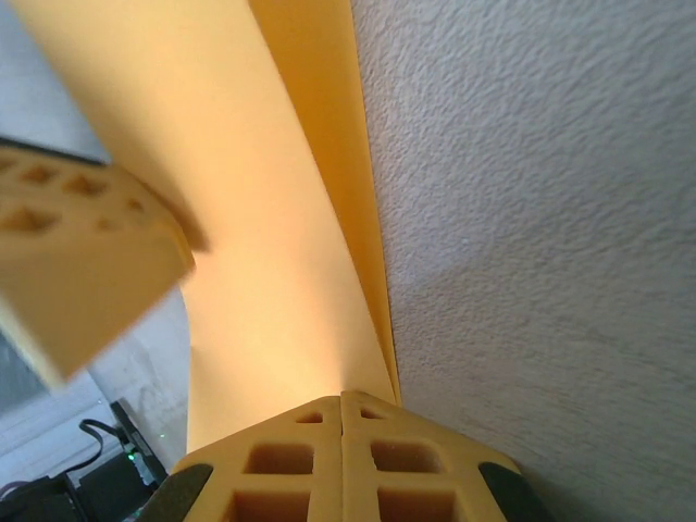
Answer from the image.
I need the actual distance from pixel (22, 306) to pixel (294, 362), not the on-screen one. Measure in centimeters. Roughly is fine. Leave out the unit.
5
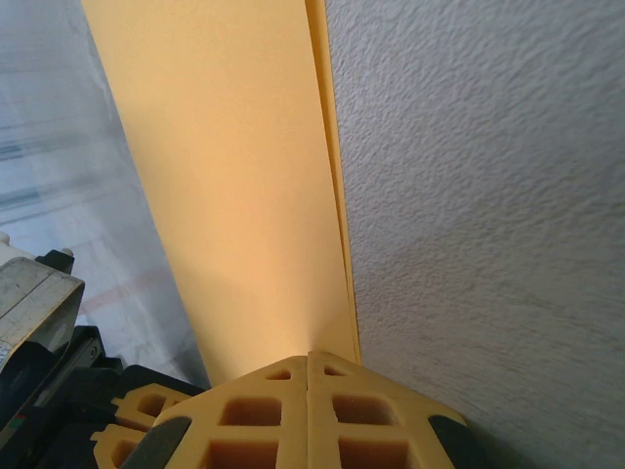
I need the actual distance from pixel (278, 170) to pixel (133, 384), not the on-screen one. Measure in centimeters. Roughly is fine. Leave out the unit.
14
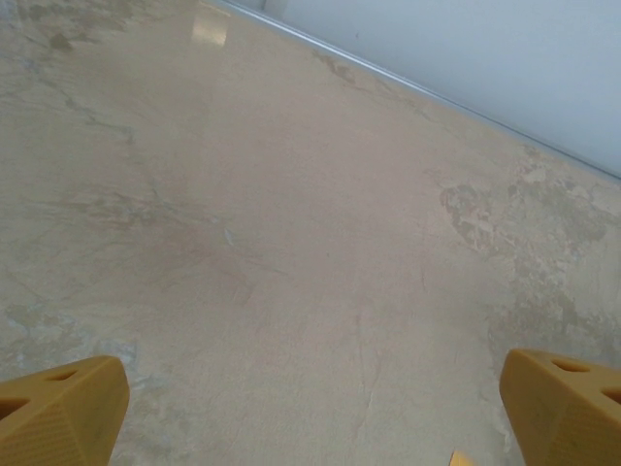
I need the actual distance from pixel (62, 250) to pixel (16, 146), not the on-screen one. Measure in centimeters. Roughly is fine. Leave out the unit.
8
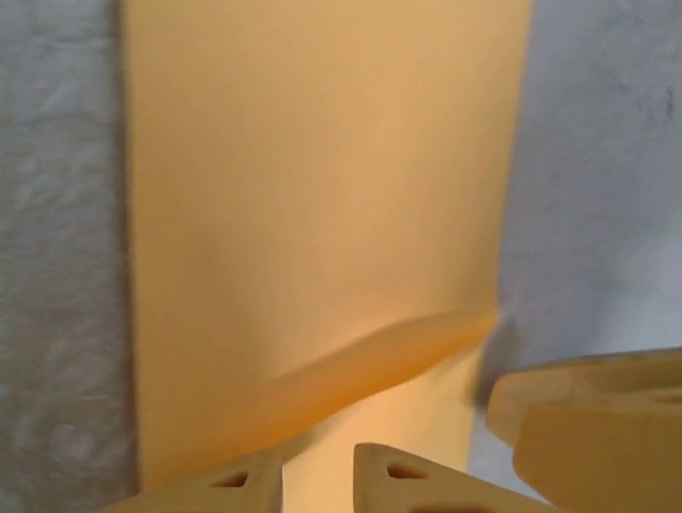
I need the actual distance from pixel (51, 42) to pixel (41, 510), not the on-screen one. Measure in centimeters. Roughly is fine. Leave out the unit.
7
